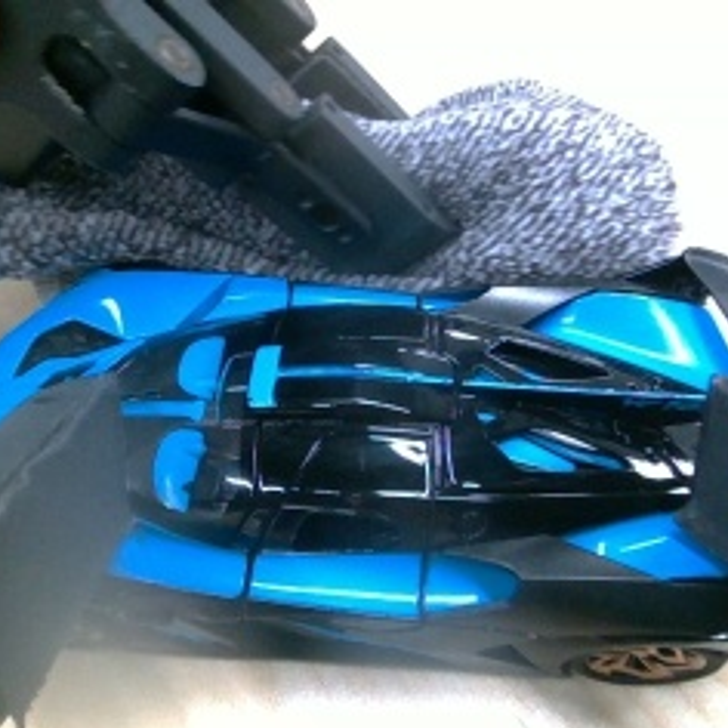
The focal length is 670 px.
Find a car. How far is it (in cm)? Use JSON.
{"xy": [408, 455], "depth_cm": 9.5}
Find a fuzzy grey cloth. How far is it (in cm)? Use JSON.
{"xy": [550, 180], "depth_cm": 12.3}
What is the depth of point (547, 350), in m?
0.111
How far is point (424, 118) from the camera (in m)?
0.128
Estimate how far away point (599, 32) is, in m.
0.250
